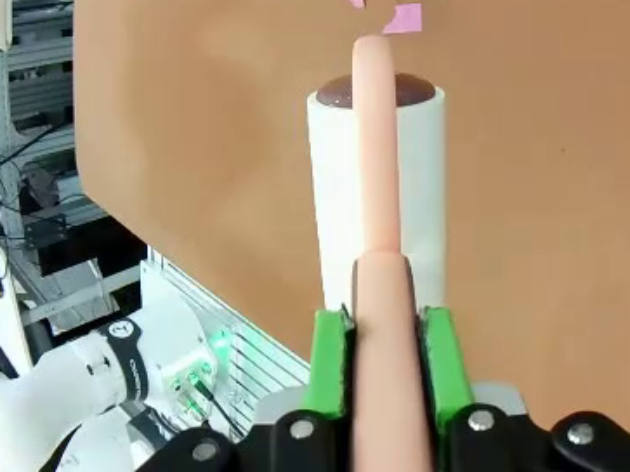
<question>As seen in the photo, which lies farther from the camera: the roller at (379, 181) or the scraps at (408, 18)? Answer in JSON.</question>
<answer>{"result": "scraps"}</answer>
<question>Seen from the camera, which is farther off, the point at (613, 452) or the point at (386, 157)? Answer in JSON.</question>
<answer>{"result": "point at (386, 157)"}</answer>
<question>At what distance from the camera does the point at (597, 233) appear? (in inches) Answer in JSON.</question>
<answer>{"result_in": 14.7}</answer>
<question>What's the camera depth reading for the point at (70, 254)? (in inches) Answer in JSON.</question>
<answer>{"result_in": 91.5}</answer>
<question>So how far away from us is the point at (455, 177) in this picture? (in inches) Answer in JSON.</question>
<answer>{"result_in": 17.4}</answer>
